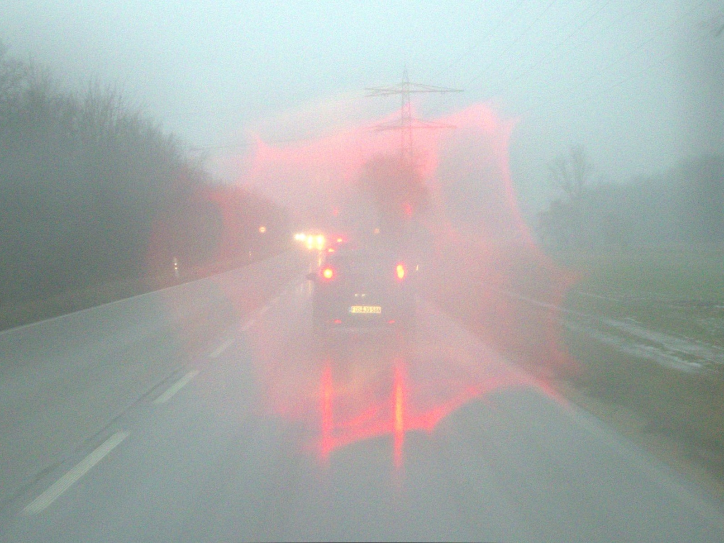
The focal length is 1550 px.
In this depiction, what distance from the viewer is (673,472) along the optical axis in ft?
35.6

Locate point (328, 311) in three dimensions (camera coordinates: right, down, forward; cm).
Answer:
(-51, 60, 2357)

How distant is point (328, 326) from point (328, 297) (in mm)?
481

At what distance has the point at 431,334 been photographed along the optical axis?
23.7 m

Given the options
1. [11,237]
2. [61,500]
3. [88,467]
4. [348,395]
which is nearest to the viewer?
[61,500]

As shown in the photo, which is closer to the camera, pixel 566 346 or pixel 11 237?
pixel 566 346

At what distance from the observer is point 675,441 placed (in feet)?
41.2

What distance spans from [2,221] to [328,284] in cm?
2185

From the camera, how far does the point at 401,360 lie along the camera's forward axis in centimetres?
2368

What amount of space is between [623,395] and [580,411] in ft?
2.94

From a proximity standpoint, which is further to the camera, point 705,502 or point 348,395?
point 348,395

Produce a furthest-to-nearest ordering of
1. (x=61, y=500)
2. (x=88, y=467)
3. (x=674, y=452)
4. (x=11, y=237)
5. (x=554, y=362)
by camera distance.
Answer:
(x=11, y=237) → (x=554, y=362) → (x=674, y=452) → (x=88, y=467) → (x=61, y=500)

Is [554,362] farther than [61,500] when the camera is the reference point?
Yes

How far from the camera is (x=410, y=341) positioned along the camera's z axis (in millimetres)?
23745

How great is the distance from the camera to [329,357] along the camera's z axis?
23.6 meters

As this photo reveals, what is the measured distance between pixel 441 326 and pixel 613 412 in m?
9.53

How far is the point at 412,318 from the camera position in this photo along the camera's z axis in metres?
23.8

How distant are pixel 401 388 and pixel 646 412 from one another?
940cm

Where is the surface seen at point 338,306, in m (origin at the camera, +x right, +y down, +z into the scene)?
(-0.36, 0.52, 23.72)

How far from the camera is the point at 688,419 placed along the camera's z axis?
44.7 feet

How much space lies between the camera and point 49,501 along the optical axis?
916 cm

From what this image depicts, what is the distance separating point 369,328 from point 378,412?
1.28 m

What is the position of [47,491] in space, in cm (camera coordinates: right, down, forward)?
(-189, 132, 935)
